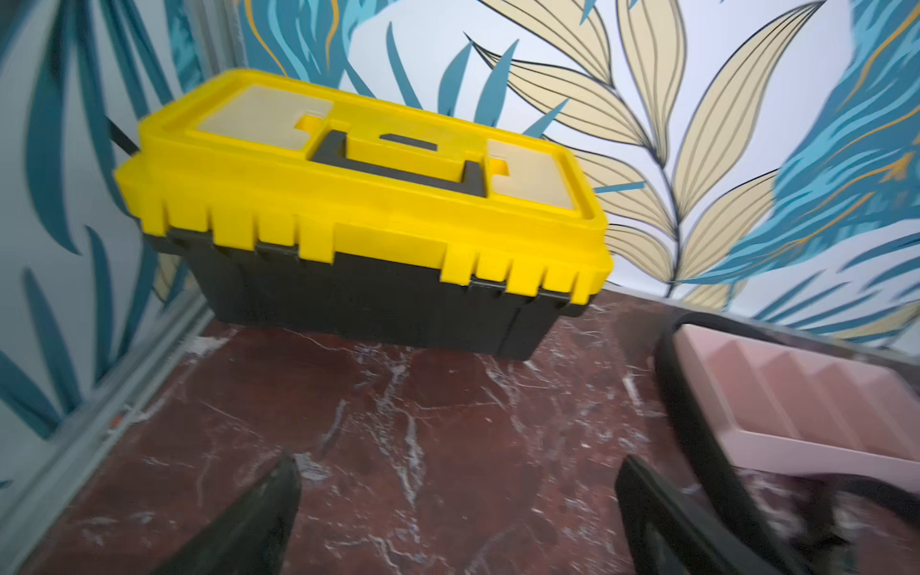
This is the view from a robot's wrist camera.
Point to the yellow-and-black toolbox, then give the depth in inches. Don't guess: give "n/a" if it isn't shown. (363, 213), 9 in
